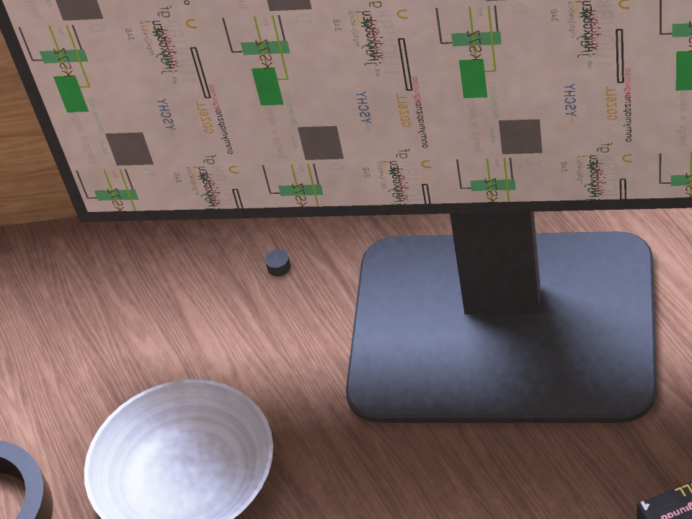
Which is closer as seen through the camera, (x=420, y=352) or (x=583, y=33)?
(x=583, y=33)

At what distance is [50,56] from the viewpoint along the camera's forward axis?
100.1 cm

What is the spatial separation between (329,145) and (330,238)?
22.8 centimetres

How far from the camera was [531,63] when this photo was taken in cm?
96.5

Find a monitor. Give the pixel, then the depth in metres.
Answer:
(401, 144), 1.030 metres

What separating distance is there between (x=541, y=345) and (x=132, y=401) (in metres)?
0.297

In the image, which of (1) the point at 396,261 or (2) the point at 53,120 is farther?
(1) the point at 396,261

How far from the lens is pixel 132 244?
128.6cm

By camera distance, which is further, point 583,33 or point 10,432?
point 10,432

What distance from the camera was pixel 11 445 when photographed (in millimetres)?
1143

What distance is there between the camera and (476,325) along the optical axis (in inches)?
46.02

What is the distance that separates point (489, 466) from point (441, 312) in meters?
0.133

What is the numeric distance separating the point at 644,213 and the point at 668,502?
0.926 ft

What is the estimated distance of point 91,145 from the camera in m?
1.060

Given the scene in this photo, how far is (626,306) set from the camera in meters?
1.160

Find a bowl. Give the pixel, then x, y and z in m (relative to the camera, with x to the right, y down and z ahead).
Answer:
(179,454), at (-0.119, 0.139, 1.141)

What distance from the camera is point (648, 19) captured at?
92.9 cm

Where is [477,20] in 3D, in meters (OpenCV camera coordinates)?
(0.078, -0.141, 0.943)

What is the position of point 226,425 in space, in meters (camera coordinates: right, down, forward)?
(-0.086, 0.119, 1.146)
